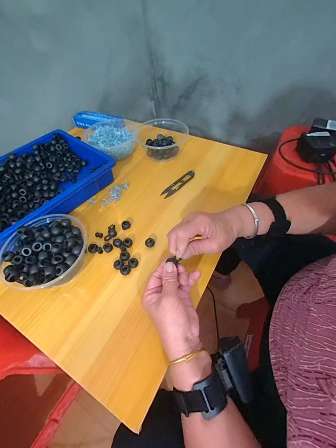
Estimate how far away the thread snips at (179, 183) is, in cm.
47.3
